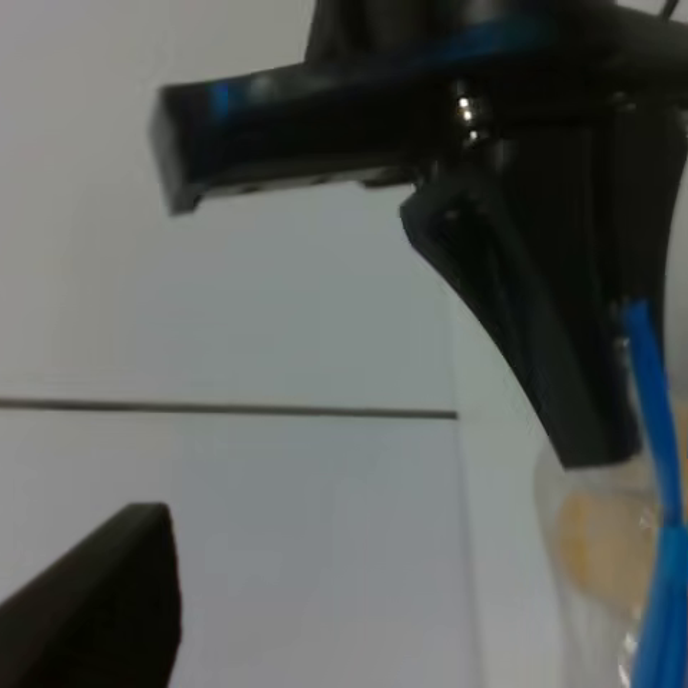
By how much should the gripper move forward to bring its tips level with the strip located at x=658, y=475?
89 mm.
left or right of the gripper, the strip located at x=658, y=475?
Right.
